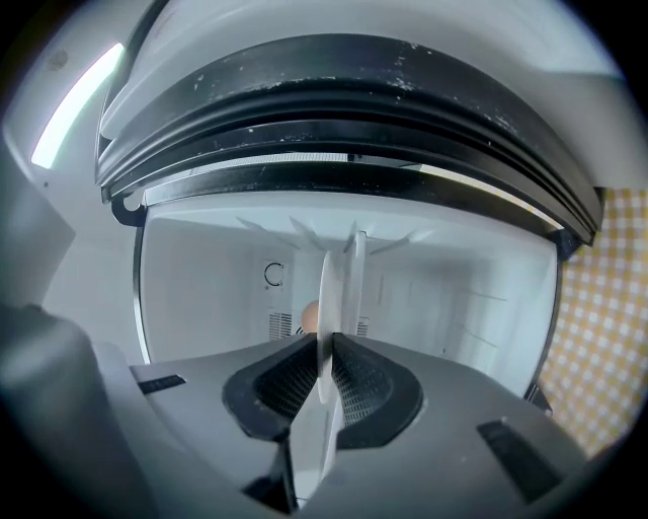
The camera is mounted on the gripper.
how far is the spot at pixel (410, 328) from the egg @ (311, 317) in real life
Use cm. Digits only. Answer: 23.5
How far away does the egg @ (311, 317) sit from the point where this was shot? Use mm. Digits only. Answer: 140
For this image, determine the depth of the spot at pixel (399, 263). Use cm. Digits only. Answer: 27.5
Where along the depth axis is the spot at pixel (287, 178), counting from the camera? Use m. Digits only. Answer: 0.077
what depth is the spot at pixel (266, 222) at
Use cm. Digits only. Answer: 10.6
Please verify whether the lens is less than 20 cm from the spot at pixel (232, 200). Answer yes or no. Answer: yes
